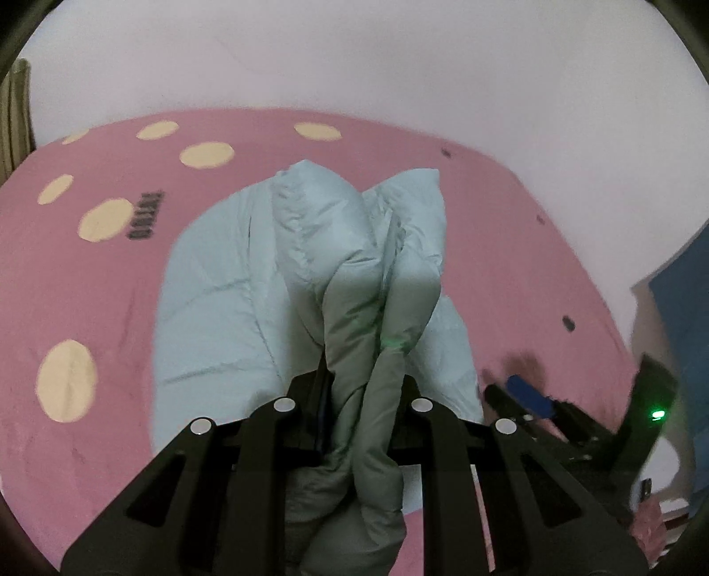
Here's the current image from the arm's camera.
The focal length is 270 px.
1. What's the z-distance of point column 268, row 129 from the camera (inches)?
20.9in
2. What is the direct line distance between point column 491, row 402 and point column 558, row 387 (inches)?
10.5in
3. Which is the more faraway one, point column 342, row 441 or point column 474, row 192?
Point column 474, row 192
4. Taking point column 312, row 405 as the closer one, how much farther is point column 491, row 402 (inches)?
4.2in
5. I'd like to know the distance between point column 500, row 85 and point column 342, row 441. Use inches.
40.3in
6. does point column 500, row 85 sit closer to the lens than point column 558, row 387 does
No
7. What distance separates point column 268, row 129 from point column 474, row 192 (inches)?
20.3in
